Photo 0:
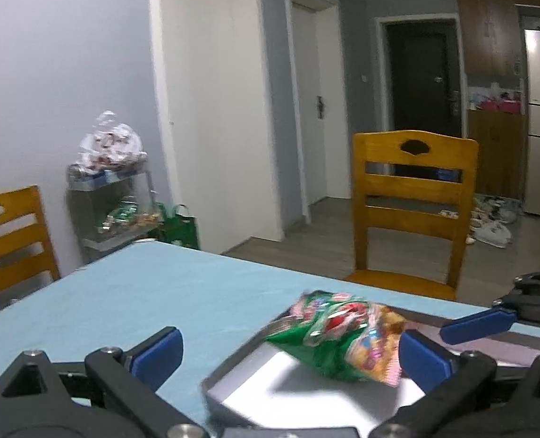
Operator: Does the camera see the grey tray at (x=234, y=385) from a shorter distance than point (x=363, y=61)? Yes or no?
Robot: yes
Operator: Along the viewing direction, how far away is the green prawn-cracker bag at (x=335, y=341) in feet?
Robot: 0.9
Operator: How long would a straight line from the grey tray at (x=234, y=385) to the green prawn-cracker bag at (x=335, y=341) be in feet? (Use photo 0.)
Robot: 0.3
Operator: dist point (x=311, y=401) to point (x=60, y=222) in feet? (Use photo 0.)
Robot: 4.5
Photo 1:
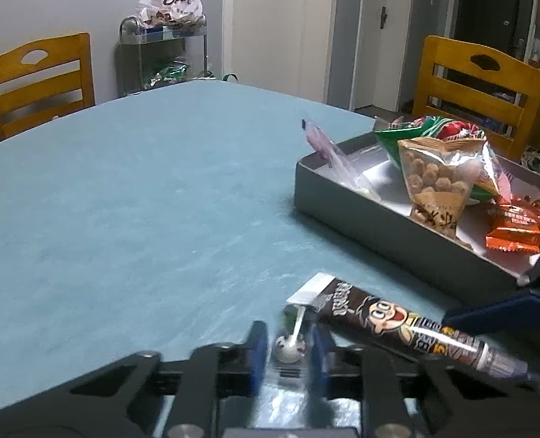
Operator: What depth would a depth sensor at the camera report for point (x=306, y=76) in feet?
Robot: 7.3
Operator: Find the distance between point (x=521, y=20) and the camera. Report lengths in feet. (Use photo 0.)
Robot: 7.1
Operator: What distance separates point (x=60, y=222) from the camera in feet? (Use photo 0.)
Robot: 4.2
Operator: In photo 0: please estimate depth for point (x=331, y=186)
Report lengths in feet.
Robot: 11.2
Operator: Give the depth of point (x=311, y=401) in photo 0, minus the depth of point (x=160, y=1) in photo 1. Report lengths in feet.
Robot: -2.6
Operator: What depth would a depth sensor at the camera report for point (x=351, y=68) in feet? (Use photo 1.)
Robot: 7.7
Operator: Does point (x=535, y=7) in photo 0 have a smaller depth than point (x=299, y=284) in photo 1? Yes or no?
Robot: no
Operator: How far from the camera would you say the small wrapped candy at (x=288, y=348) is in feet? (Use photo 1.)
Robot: 0.5
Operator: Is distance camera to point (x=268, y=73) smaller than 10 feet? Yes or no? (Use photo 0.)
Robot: yes
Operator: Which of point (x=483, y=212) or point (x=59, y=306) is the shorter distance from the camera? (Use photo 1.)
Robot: point (x=59, y=306)
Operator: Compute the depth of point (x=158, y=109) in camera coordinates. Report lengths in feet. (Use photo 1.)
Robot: 1.6
